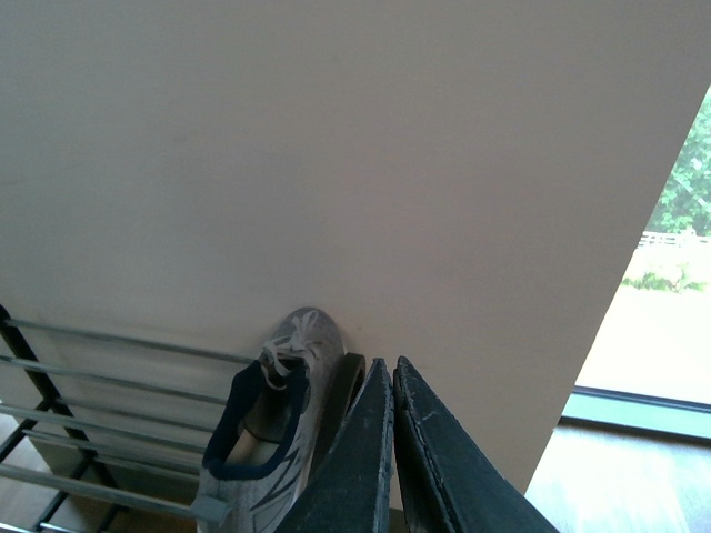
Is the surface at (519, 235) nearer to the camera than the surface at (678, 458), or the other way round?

The surface at (519, 235).

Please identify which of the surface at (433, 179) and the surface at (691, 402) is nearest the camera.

The surface at (433, 179).

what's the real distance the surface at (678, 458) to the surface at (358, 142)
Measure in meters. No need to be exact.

About 1.20 metres.

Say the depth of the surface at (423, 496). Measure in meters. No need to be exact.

About 0.07 metres.

